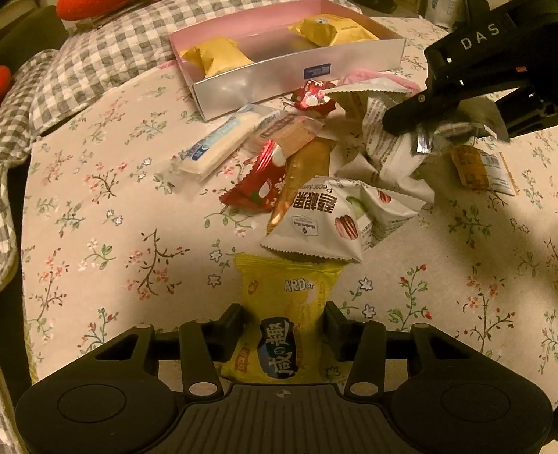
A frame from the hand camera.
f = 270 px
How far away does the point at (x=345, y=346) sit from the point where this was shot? 94 millimeters
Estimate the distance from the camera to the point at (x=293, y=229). 149 millimeters
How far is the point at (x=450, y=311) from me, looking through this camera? 154 millimeters
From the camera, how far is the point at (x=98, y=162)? 241 millimeters
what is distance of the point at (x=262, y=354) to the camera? 115 millimeters
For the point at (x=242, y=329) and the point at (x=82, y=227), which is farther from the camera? the point at (x=82, y=227)
